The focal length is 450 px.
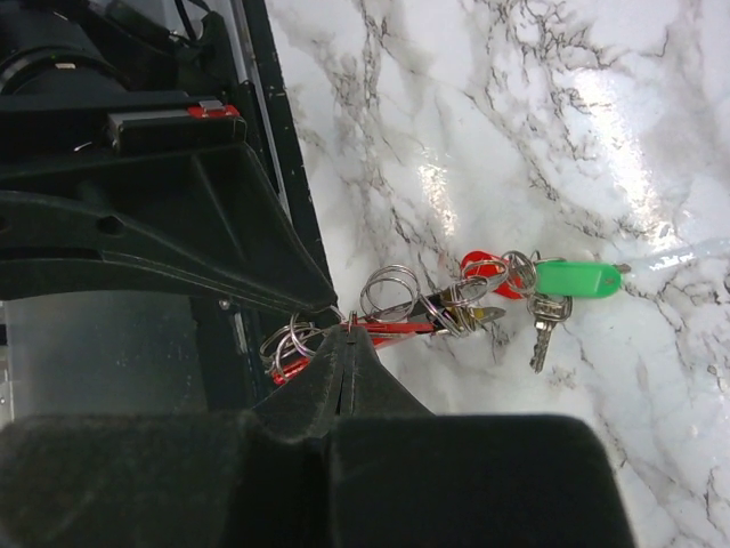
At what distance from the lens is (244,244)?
0.564 ft

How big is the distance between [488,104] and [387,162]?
0.082 m

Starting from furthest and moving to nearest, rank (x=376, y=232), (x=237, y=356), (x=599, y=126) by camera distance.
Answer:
(x=237, y=356) → (x=376, y=232) → (x=599, y=126)

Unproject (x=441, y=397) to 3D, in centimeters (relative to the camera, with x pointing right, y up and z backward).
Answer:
(5.0, -8.2, -30.2)

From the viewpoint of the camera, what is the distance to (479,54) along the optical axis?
305 millimetres

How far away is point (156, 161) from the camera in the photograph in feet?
0.554

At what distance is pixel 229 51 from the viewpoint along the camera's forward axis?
43.1cm

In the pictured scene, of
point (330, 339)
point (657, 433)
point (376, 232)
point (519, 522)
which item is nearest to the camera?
point (519, 522)

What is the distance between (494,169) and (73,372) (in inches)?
20.90

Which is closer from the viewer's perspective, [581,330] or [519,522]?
[519,522]

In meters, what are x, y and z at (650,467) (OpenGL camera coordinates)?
(0.153, -0.104, -0.240)

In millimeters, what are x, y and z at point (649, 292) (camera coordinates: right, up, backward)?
(156, -9, -246)

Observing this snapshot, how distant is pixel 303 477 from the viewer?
0.048 m

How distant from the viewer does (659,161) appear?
0.248m

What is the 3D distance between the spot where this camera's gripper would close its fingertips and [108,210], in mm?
92

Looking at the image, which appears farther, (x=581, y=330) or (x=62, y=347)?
(x=62, y=347)

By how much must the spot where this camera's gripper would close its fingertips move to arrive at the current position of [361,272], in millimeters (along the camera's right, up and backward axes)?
(1, 23, -193)

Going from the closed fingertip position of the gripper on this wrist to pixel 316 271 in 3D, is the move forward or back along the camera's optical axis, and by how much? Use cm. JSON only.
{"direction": "forward", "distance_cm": 2.6}

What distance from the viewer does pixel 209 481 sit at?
0.102 feet

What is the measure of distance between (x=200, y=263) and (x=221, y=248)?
1.1 centimetres

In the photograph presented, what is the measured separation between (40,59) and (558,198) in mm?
270

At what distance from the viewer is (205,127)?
0.177 meters

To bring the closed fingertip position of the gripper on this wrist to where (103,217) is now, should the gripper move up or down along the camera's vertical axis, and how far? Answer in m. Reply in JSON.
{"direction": "up", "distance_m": 0.039}

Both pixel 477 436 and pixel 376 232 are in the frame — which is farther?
pixel 376 232

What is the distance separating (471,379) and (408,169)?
154 mm

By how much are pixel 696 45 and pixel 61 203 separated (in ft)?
1.030

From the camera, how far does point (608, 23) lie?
10.45 inches
